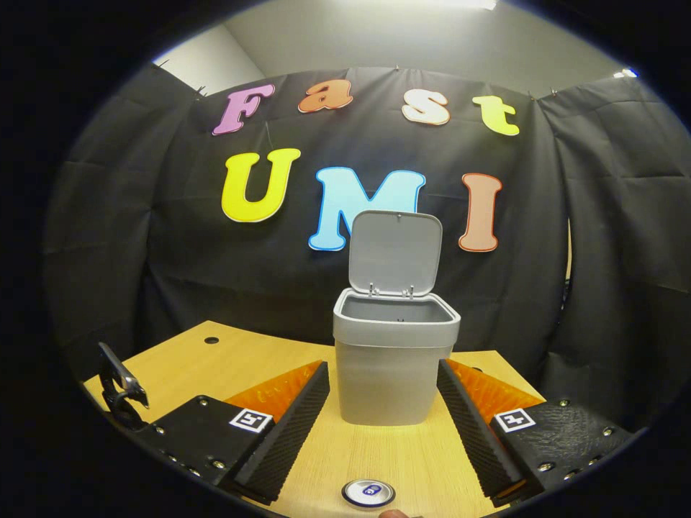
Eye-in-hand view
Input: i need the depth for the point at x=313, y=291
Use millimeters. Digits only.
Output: 735
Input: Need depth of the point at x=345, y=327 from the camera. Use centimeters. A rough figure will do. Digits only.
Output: 31
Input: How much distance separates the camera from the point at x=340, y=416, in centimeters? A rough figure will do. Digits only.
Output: 37
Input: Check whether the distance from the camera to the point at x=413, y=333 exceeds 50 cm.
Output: No
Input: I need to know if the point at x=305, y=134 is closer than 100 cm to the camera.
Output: Yes
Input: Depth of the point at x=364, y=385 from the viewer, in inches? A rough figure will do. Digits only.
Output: 13
